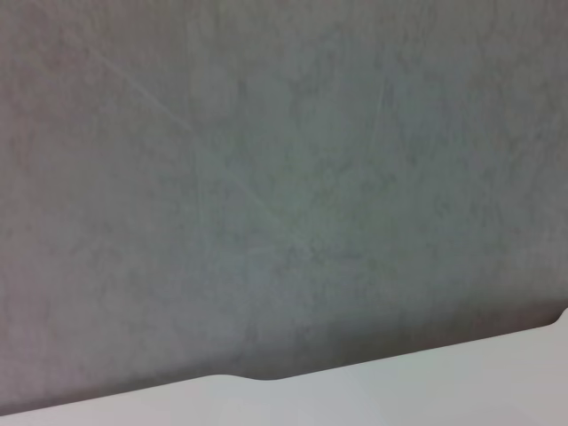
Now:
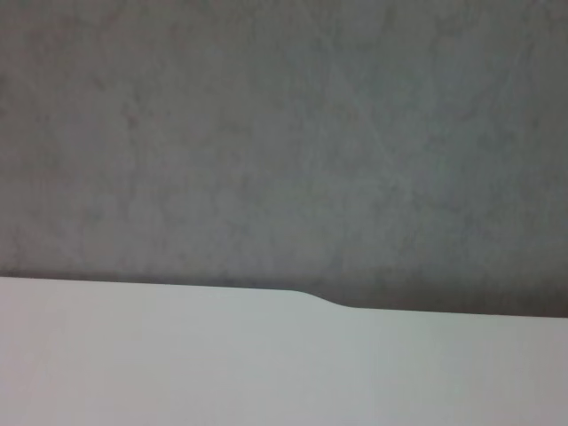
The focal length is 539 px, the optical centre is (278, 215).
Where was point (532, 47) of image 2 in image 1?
[393, 89]
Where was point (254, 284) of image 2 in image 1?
[168, 377]
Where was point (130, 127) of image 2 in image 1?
out of view
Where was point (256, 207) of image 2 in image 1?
[151, 300]
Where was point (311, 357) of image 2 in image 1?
out of view
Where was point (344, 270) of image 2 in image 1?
[261, 339]
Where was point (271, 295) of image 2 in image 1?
[186, 387]
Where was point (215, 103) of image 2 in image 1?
[79, 207]
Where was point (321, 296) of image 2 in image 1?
[243, 371]
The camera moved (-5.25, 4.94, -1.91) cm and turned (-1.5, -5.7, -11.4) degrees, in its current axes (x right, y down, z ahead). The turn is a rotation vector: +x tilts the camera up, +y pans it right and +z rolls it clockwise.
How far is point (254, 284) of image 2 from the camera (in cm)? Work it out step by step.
In image 1: (168, 377)
Lens distortion: small
With the camera's turn undone = (168, 377) rotated by (1.5, 5.7, 11.4) degrees = (196, 340)
Parallax in x = 196 − 254 = -58 px
Pixels from centre = 196 − 278 = -82 px
Depth = (focal length × move right − pixels from centre × move ahead) ÷ parallax = (539 × (-5.25) − (-82) × (-1.91)) ÷ (-58) = (-2829.75 − 156.62) ÷ (-58) = -2986.37 ÷ (-58) = 51.5 cm
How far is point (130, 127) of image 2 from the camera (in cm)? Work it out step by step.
In image 1: out of view, so can't triangulate
Depth ≈ 44.2 cm
